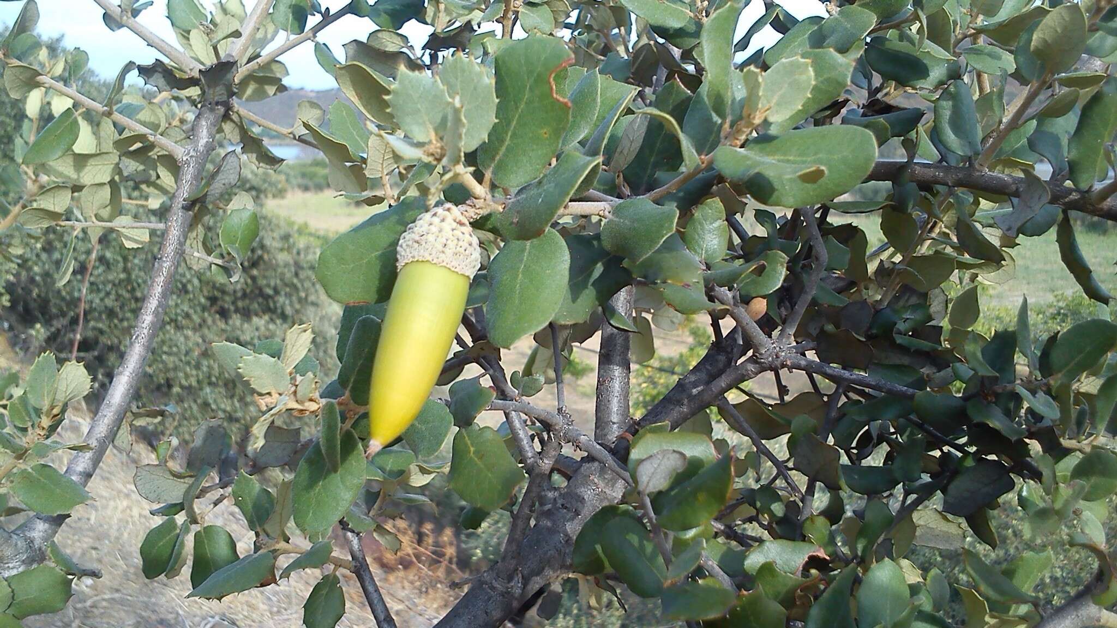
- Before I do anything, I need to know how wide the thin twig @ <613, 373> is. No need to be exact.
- Something like 1 centimetre.
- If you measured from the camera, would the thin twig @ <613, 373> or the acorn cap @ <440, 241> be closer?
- The acorn cap is nearer.
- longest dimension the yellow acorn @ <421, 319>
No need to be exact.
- I make the yellow acorn @ <421, 319> about 4 centimetres.
